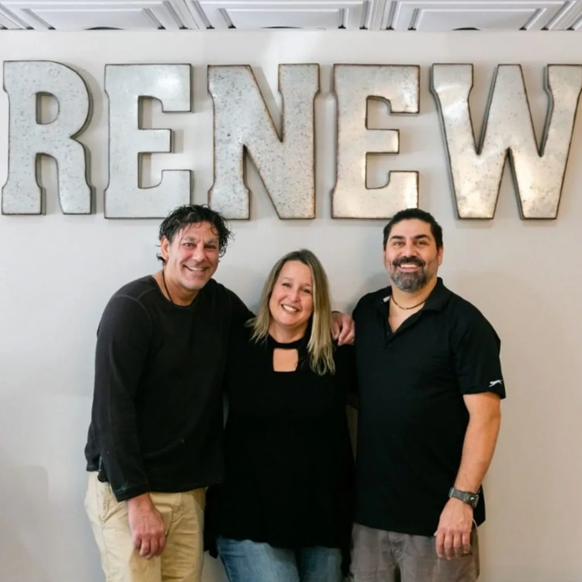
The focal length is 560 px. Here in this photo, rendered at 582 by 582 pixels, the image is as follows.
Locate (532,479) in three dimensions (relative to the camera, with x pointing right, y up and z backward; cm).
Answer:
(92, -72, -212)

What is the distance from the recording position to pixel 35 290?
2.12 m

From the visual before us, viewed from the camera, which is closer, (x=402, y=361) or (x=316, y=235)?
(x=402, y=361)

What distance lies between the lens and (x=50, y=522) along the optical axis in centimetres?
214

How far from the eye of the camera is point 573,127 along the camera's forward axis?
2057mm

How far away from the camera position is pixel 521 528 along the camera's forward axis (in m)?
2.12

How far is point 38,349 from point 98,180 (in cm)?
68

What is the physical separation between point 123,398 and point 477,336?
105 cm

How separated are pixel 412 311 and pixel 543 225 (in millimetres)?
709

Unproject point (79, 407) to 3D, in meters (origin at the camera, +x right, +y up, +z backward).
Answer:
(-0.81, -0.45, -2.14)

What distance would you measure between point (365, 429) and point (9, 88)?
1.78m

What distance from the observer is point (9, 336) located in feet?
6.97

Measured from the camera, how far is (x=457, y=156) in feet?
6.74

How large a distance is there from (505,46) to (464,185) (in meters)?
0.56

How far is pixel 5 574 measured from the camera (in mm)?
2154

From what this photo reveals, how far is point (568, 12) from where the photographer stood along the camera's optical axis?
1957 mm

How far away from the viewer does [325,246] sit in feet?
6.92

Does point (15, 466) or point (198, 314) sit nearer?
point (198, 314)

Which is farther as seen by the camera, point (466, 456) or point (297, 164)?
point (297, 164)

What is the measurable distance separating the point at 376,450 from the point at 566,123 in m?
1.37

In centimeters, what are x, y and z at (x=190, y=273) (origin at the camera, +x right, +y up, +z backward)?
(-31, 5, -170)
